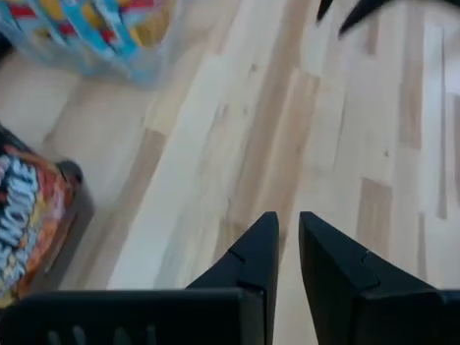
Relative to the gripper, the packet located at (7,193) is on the left.
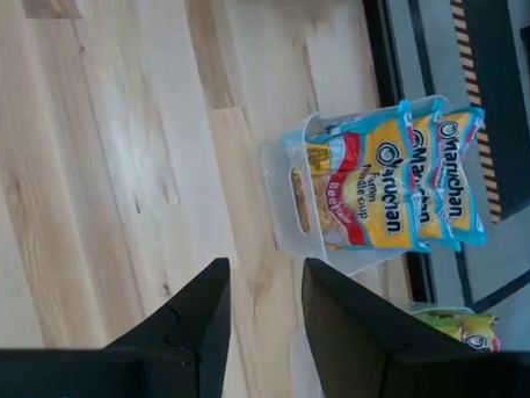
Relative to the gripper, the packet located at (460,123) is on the right.
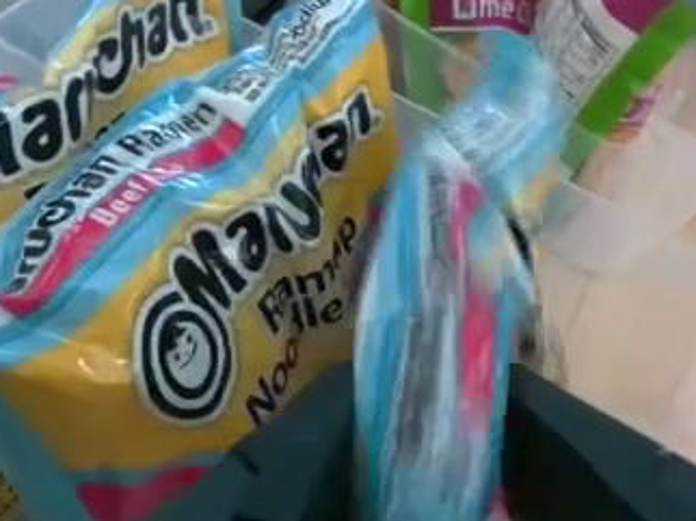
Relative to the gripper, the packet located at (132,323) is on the left.
